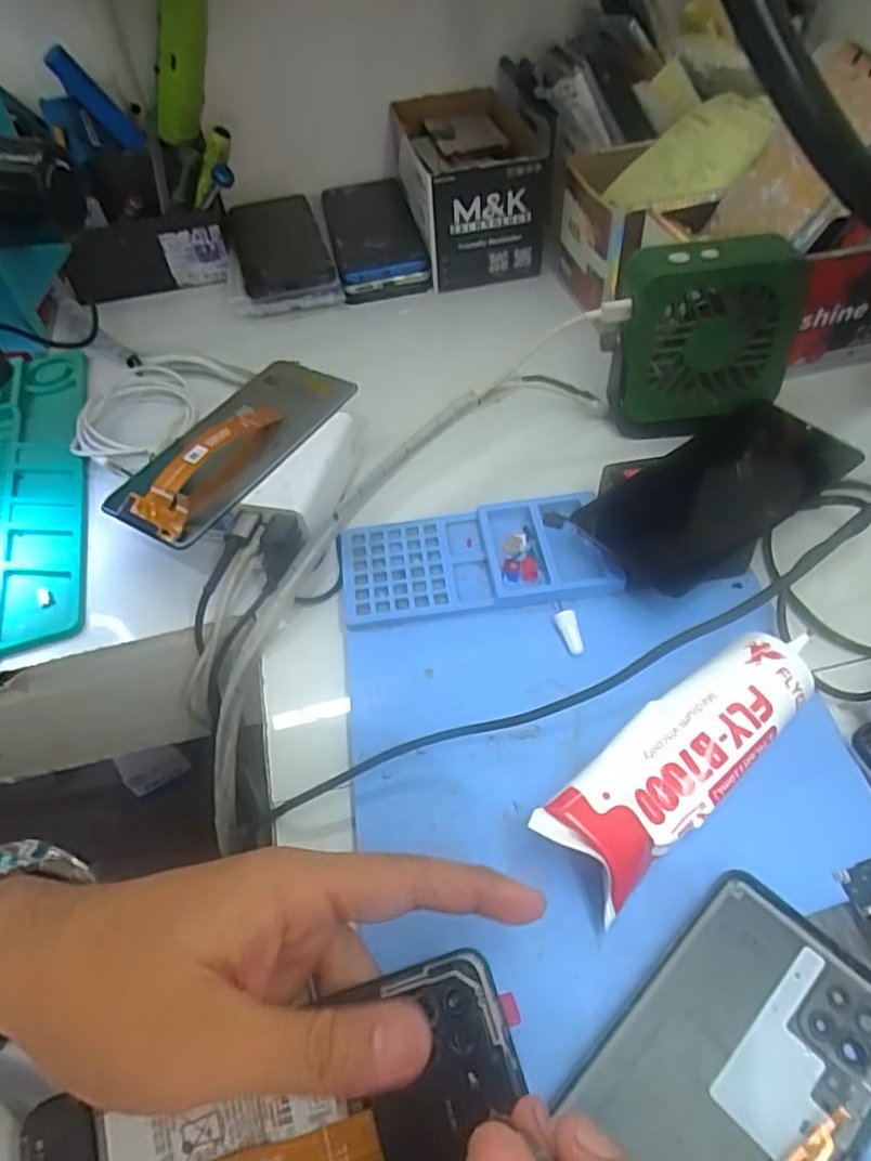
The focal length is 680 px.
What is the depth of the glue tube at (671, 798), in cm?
29.0
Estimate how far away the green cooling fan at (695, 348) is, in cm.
42.1
